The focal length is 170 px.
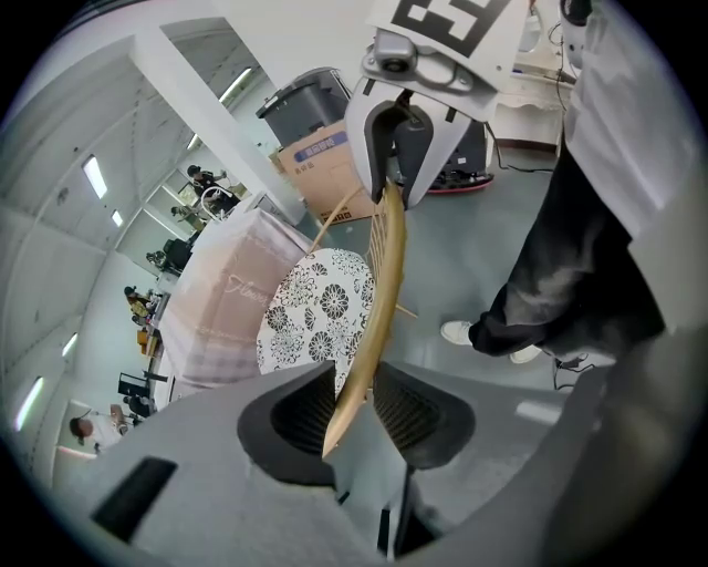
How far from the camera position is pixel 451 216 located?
931 millimetres

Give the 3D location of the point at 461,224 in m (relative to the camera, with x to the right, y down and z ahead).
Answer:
(0.645, -0.339, 0.879)

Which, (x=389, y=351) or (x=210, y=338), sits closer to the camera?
(x=210, y=338)

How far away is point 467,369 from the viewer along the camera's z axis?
22.56 inches

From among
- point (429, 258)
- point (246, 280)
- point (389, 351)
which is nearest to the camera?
point (246, 280)

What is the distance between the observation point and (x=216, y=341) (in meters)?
0.39

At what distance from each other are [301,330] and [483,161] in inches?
54.38

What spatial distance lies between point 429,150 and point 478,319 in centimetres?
77.4

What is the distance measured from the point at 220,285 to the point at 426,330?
2.659 ft

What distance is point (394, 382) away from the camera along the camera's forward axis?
0.08 metres

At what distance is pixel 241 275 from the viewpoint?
467mm

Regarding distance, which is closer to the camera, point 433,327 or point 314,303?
point 314,303

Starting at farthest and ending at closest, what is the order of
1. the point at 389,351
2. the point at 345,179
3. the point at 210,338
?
the point at 345,179 → the point at 389,351 → the point at 210,338

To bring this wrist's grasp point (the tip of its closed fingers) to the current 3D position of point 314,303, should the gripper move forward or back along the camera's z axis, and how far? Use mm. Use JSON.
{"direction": "forward", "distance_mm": 329}

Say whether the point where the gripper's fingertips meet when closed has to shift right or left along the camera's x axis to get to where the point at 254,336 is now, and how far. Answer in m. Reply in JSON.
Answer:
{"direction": "left", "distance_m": 0.353}

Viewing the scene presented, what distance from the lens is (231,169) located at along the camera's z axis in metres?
1.09

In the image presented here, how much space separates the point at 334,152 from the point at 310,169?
8.54 inches

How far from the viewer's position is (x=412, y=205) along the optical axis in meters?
0.14

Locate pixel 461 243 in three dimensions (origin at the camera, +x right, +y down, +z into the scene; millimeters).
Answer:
(599, -210, 830)

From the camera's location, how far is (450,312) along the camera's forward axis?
70.4cm

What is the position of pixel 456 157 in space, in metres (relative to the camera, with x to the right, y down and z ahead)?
(0.628, -0.760, 0.801)

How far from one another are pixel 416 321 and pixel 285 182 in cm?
162.3

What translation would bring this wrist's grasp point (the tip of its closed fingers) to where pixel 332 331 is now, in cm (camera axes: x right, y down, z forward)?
(-6.0, 6.7, 27.3)

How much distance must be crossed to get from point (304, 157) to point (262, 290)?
90.8 centimetres

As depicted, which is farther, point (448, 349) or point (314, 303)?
point (448, 349)

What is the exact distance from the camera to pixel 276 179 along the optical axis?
1308 millimetres

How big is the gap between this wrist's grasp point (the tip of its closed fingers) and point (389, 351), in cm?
71.1
